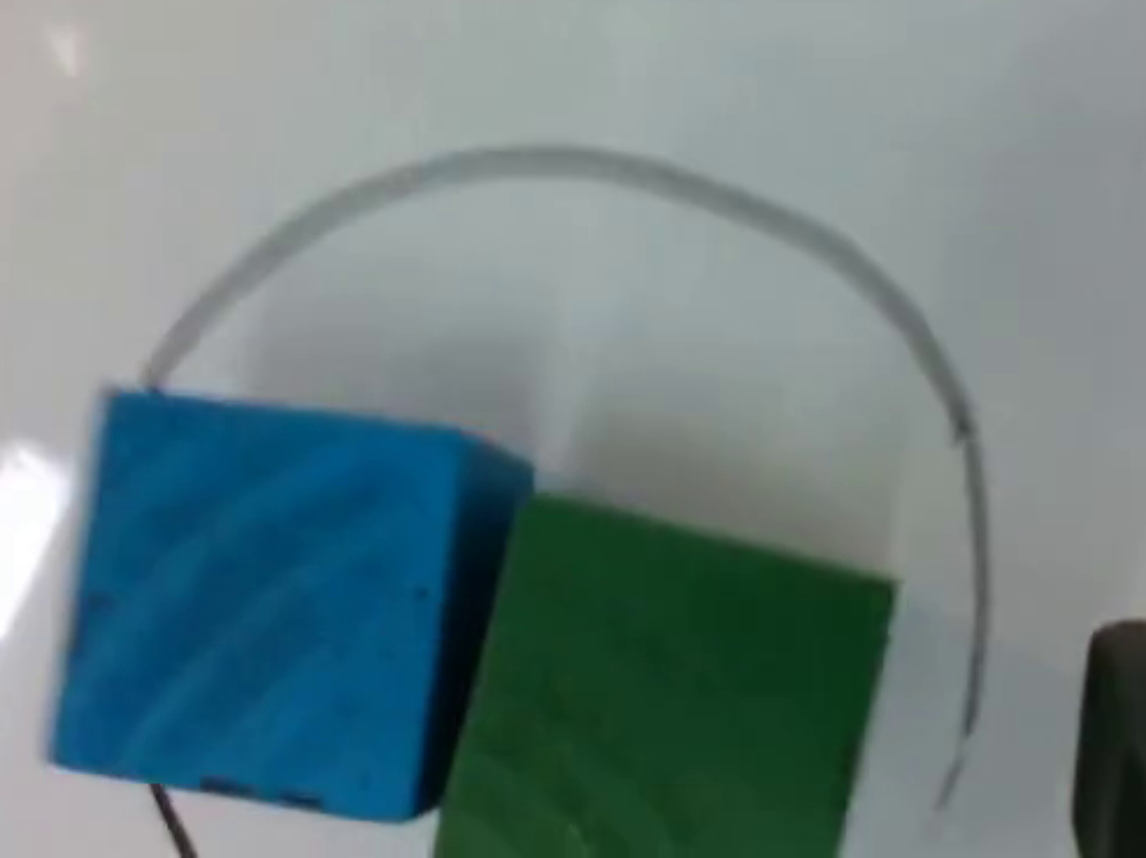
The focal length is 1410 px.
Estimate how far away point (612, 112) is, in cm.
23.2
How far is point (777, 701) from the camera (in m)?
0.171
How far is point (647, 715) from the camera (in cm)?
17.2
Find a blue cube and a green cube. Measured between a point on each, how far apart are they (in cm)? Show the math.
Blue cube: pixel (263, 605), depth ≈ 17.7 cm
Green cube: pixel (670, 696), depth ≈ 17.2 cm
Difference across the image ≈ 5.2 cm
Depth difference = 17.7 - 17.2 = 0.5 cm
Total distance = √(difference across the image² + depth difference²) = √(5.2² + 0.5²) = 5.2 cm
